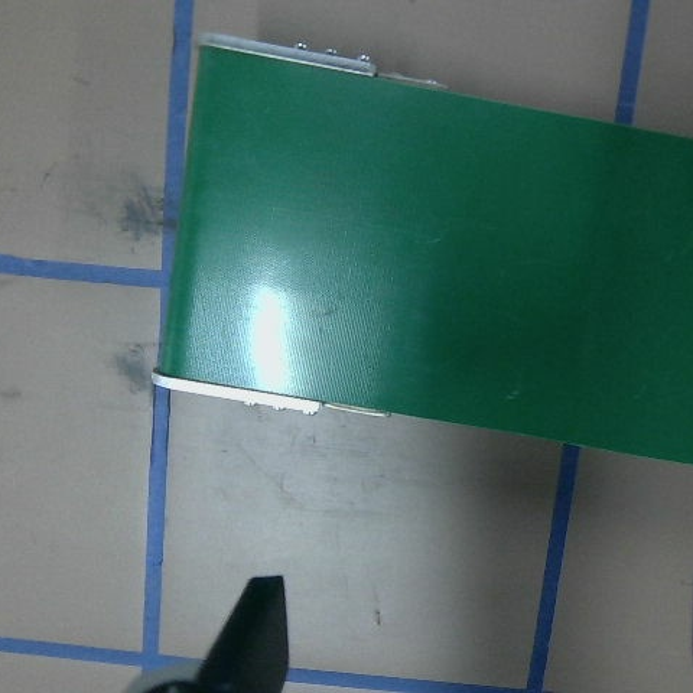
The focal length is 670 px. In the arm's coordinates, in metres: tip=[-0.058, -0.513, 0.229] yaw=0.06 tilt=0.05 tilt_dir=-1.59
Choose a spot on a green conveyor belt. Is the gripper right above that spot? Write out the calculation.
Green conveyor belt: pixel (404, 249)
Where the gripper would land: (460, 417)
Error right in the picture ≈ -0.025 m
Error up in the picture ≈ 0.081 m
Picture right, in the arm's axes = (cos(yaw), sin(yaw)) = (cos(0.06), sin(0.06)) = (0.998, 0.060)
Picture up, in the arm's axes = (-sin(yaw), cos(yaw)) = (-0.060, 0.998)
Move = error right × picture right + error up × picture up = -0.025 × (0.998, 0.060) + 0.081 × (-0.060, 0.998) = (-0.030, 0.079) m
Target = tip + move = (-0.058, -0.513) + (-0.030, 0.079) = (-0.088, -0.434) m
Distance to move = √((-0.030)² + 0.079²) = 0.085 m
Lined up (within 0.02 m)? 0.085 ≥ 0.02, so no
